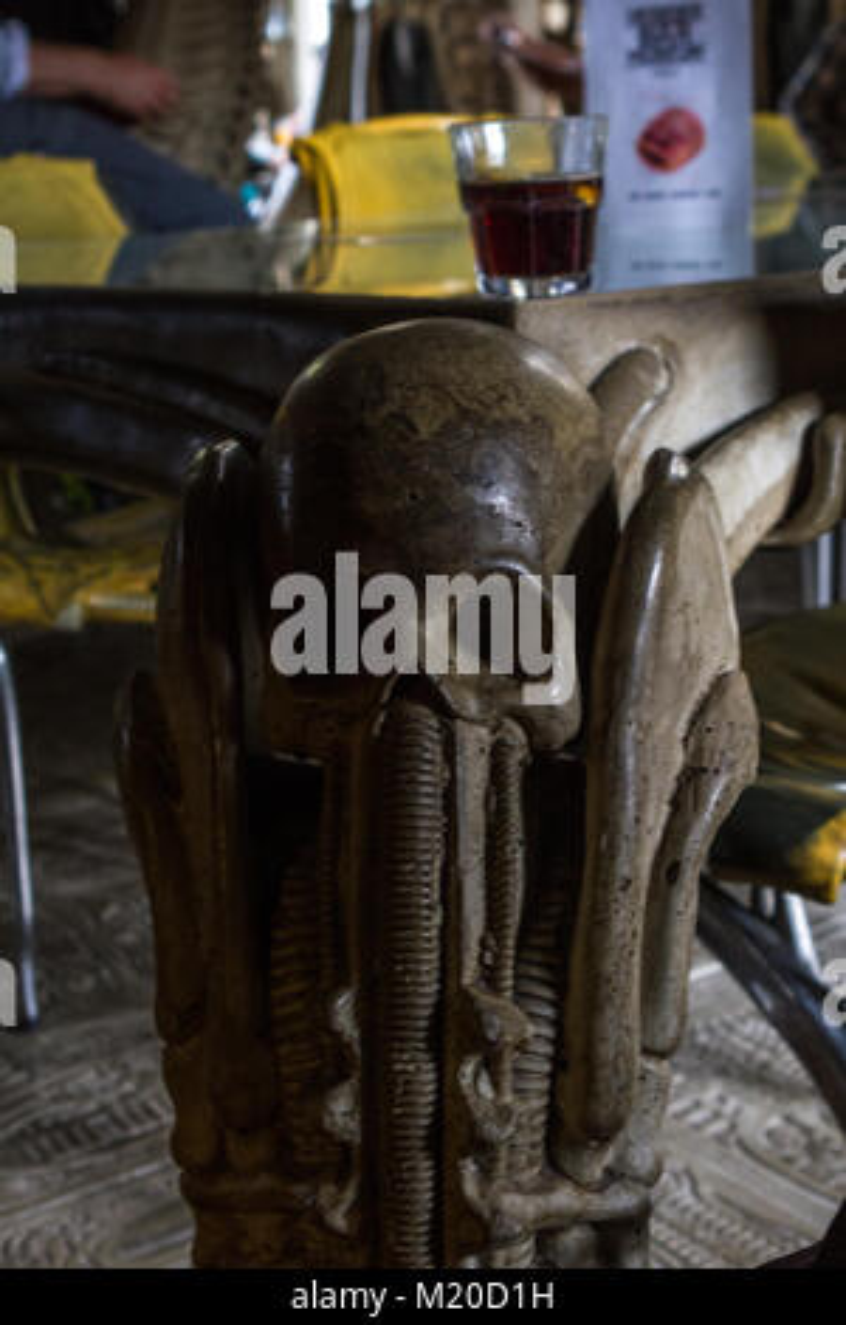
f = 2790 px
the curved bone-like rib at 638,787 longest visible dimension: 0.33 m
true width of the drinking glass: 0.08 m
